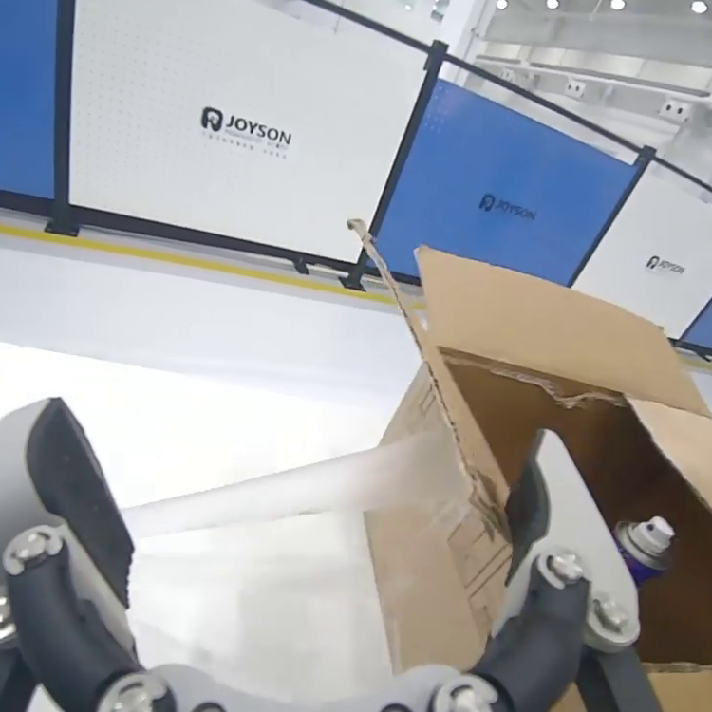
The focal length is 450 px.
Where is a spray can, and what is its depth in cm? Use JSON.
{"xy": [644, 544], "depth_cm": 32.4}
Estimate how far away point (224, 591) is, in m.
0.319
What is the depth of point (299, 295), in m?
2.184
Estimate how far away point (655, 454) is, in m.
0.416
